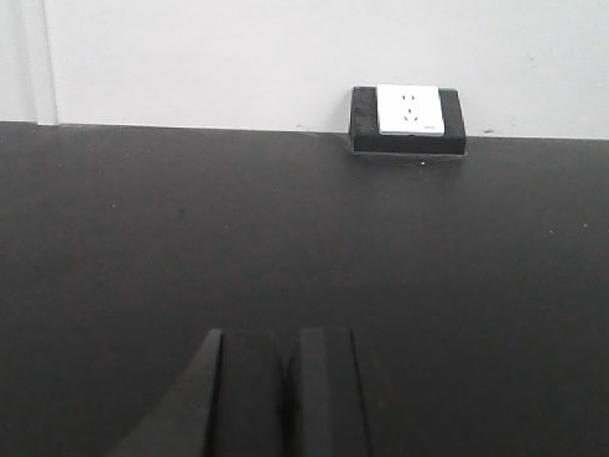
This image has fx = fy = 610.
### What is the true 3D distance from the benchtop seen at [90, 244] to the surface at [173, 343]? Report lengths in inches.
It comes to 6.8 inches.

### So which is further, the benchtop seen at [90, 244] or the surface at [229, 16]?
The surface at [229, 16] is the more distant one.

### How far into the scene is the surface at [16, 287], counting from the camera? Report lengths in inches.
Roughly 18.2 inches.

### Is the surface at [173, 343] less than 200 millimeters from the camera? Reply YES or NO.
NO

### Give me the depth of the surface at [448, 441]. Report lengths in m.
It's roughly 0.344 meters from the lens.

